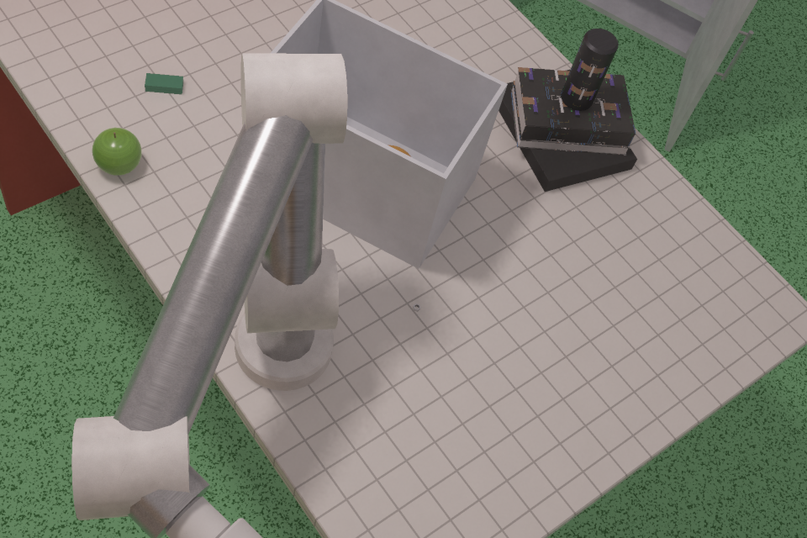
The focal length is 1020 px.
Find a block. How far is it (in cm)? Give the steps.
Pixel: (164, 83)
Edges: (145, 82), (182, 85)
Size in pixels = sqrt((182 - 145)^2 + (85 - 82)^2) = 37 px
True size ≈ 5.7 cm
Distance = focal length * true size / size in pixels = 1020 * 5.7 / 37 = 157.1 cm
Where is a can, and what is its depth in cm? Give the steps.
Pixel: (589, 69)
Edges: (571, 107), (606, 30)
Size in pixels = sqrt((606 - 571)^2 + (107 - 30)^2) = 85 px
True size ≈ 13.5 cm
Distance = focal length * true size / size in pixels = 1020 * 13.5 / 85 = 162.0 cm
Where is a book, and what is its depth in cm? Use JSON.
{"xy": [566, 121], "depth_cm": 160.5}
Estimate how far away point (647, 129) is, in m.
2.640
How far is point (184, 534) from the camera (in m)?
1.015
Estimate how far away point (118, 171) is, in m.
1.491
